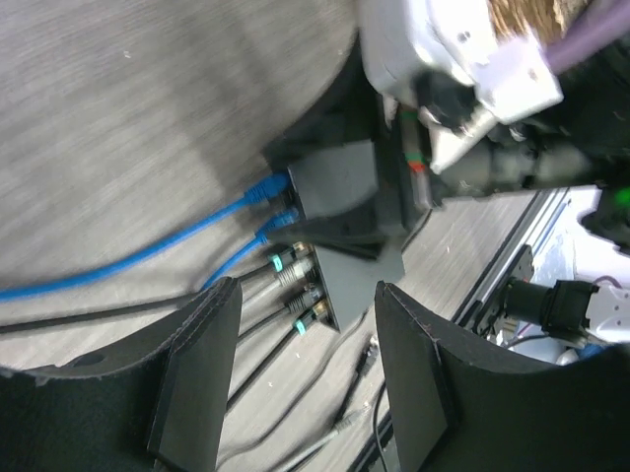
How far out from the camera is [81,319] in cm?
22.8

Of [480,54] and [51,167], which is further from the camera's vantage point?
[51,167]

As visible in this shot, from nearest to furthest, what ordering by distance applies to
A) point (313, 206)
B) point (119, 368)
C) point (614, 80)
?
point (119, 368)
point (614, 80)
point (313, 206)

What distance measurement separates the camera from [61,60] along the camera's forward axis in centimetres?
20.5

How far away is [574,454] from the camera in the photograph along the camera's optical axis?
0.139 feet

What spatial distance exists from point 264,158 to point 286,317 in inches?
5.33

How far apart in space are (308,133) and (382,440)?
37.8 centimetres

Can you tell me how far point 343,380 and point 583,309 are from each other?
13.71 inches

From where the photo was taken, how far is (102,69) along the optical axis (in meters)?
0.217

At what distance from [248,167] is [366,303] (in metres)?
0.167

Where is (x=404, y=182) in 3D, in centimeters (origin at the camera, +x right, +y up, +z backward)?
(4.2, 2.5, -18.2)

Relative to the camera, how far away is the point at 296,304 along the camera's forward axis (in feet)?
1.047

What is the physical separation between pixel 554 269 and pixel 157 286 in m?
0.784

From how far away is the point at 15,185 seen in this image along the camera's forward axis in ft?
0.654

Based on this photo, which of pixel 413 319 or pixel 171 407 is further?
pixel 413 319

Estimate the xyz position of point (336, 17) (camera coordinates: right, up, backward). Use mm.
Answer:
(18, 183, -322)

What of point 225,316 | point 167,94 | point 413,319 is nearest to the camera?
point 413,319

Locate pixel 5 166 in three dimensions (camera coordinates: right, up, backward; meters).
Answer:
(-0.158, 0.036, -0.196)

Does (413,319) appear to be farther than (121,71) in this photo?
No

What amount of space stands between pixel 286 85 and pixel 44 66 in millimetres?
158

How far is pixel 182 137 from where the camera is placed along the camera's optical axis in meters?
0.253

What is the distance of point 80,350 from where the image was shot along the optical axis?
0.756 ft

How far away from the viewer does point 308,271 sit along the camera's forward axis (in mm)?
324
